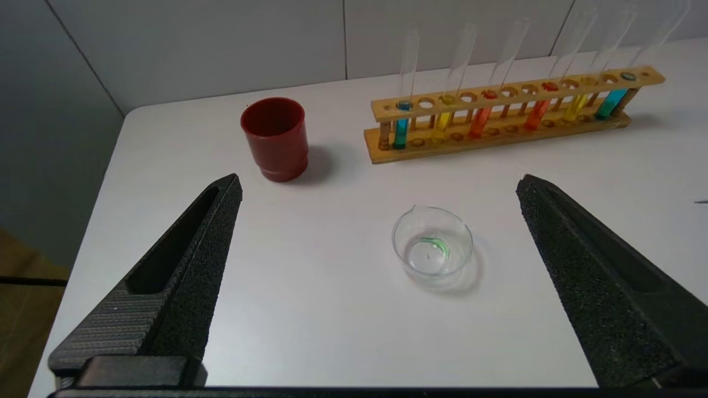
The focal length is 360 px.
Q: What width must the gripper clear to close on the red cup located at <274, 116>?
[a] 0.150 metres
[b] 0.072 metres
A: b
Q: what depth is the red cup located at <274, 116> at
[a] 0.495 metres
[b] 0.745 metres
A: a
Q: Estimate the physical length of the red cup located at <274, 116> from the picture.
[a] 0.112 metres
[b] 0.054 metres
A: a
